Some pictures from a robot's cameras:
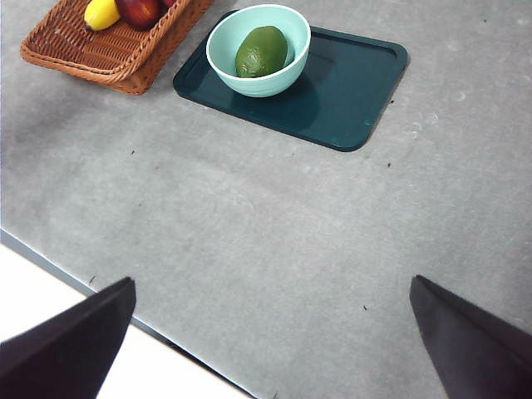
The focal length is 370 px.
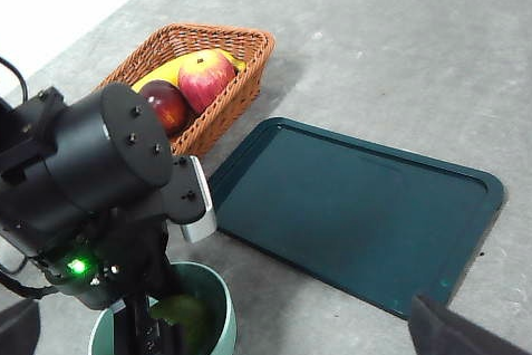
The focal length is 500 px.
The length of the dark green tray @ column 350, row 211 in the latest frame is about 27.0 centimeters.
